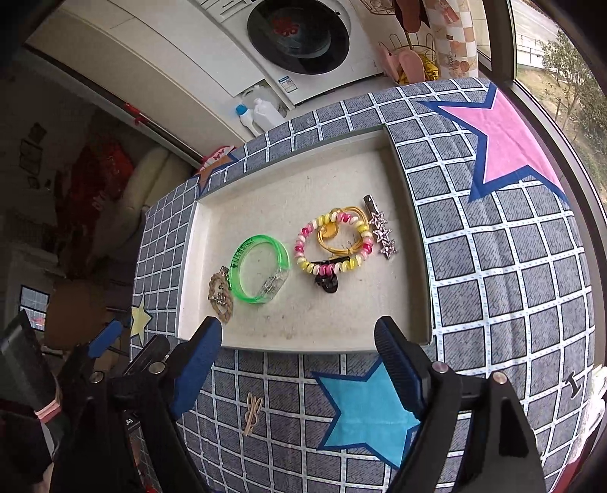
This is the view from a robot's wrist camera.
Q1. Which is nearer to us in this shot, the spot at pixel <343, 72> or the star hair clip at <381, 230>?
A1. star hair clip at <381, 230>

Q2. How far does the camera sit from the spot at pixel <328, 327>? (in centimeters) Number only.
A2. 20.5

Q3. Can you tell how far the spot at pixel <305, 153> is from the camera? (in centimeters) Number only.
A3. 24.7

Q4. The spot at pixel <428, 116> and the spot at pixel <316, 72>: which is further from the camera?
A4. spot at pixel <316, 72>

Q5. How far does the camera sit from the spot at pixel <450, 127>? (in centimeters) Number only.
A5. 19.1

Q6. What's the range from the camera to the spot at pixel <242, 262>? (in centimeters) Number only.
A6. 27.8

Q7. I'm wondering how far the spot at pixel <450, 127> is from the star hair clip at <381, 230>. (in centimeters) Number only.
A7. 15.9

